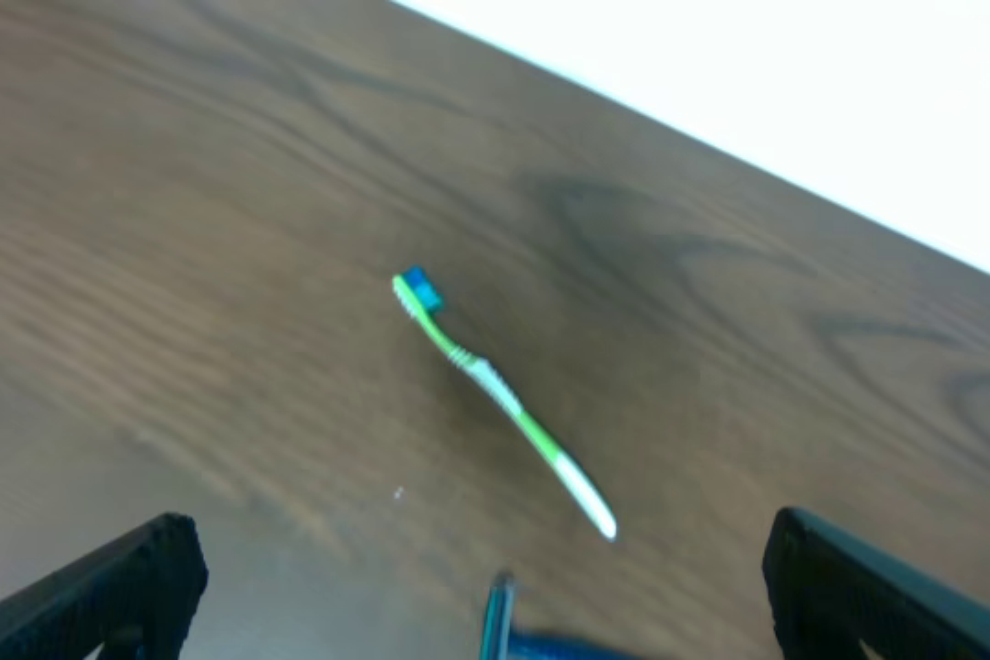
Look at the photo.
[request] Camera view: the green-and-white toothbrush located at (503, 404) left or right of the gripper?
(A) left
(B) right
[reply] (B)
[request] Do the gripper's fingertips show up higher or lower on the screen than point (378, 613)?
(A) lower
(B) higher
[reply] (B)
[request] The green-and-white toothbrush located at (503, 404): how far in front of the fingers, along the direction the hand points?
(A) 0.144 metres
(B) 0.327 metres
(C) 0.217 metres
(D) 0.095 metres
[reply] (C)
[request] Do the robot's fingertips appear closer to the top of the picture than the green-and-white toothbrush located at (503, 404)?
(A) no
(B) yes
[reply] (A)
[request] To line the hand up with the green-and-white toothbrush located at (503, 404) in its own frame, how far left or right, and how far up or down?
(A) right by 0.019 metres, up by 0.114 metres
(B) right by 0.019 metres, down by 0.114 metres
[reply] (B)
